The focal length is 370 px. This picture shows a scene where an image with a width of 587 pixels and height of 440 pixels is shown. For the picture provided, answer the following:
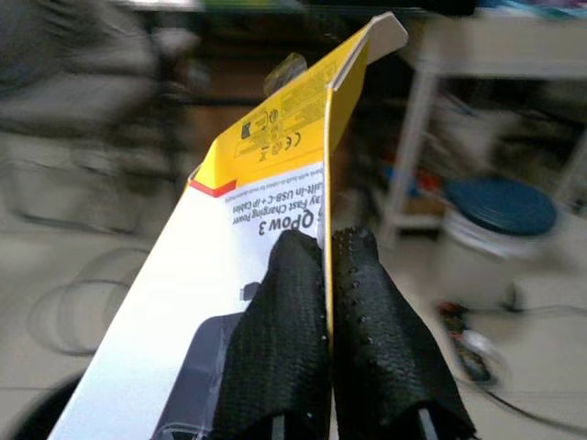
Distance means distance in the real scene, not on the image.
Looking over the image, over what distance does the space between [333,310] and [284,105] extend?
3.95 inches

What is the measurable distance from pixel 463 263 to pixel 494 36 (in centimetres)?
57.4

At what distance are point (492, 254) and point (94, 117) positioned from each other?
1.11 m

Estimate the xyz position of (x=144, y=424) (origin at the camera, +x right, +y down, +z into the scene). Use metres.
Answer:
(-0.040, 0.056, 0.098)

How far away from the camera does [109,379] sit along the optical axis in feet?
0.34

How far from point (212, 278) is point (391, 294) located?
0.08 m

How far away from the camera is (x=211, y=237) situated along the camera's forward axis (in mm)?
147

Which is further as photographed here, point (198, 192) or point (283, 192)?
point (198, 192)

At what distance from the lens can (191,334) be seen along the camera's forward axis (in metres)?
0.12

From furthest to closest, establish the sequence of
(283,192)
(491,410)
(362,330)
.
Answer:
(491,410)
(283,192)
(362,330)

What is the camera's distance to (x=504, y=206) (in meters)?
0.92

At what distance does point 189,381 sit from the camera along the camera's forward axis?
107mm

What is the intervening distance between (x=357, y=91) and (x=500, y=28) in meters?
1.00

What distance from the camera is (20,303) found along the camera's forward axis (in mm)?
1018

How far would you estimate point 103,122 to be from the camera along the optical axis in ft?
3.39

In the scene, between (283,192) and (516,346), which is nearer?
(283,192)

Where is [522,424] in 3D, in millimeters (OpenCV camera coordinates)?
(499, 462, 818)

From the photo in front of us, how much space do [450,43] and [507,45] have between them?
0.14 meters

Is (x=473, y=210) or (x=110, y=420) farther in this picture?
(x=473, y=210)

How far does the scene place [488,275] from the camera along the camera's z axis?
3.151 ft

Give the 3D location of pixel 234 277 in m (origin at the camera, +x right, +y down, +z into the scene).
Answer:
(-0.021, 0.022, 0.131)

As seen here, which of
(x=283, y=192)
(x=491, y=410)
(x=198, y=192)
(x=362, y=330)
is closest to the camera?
(x=362, y=330)

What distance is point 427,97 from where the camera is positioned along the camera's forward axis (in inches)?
38.54
